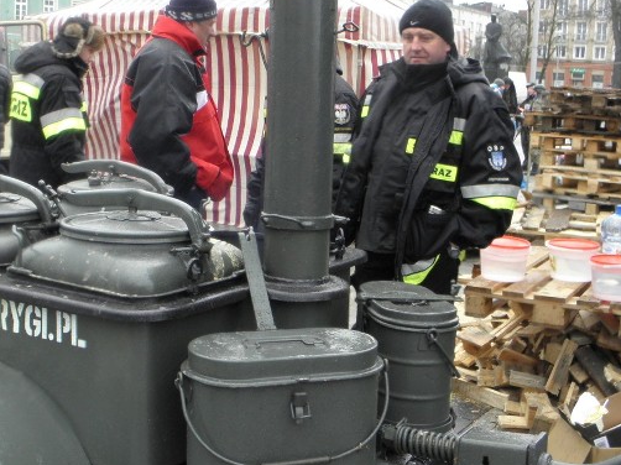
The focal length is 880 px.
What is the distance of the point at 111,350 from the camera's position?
7.60 ft

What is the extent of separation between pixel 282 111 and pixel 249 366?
77 cm

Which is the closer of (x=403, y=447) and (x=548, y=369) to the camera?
(x=403, y=447)

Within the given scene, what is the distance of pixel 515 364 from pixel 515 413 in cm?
33

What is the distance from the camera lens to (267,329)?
93.4 inches

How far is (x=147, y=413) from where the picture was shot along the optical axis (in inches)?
90.8

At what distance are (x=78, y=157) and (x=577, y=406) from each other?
10.5 ft

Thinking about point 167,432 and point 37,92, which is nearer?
point 167,432

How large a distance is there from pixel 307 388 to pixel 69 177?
4052mm

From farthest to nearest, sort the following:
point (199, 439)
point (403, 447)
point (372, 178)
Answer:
point (372, 178) → point (403, 447) → point (199, 439)

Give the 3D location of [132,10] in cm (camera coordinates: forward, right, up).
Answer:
(991, -204, 255)

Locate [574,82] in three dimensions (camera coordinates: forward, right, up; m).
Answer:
(10.75, 3.20, 1.83)

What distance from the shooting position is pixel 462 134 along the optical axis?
3.76 meters

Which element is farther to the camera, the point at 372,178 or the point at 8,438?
the point at 372,178

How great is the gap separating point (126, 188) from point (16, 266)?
400 millimetres

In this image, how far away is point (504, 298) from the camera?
4.77m

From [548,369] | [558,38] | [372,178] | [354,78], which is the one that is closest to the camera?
[372,178]

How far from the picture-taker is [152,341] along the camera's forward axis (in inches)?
89.6

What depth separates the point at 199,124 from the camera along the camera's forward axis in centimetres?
457

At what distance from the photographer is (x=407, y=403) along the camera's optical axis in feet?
8.83

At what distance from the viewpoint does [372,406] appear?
2.27 m

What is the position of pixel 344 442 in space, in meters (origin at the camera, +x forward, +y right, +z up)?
(2.22, 0.08, -0.52)

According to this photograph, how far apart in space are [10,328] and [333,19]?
1299 millimetres
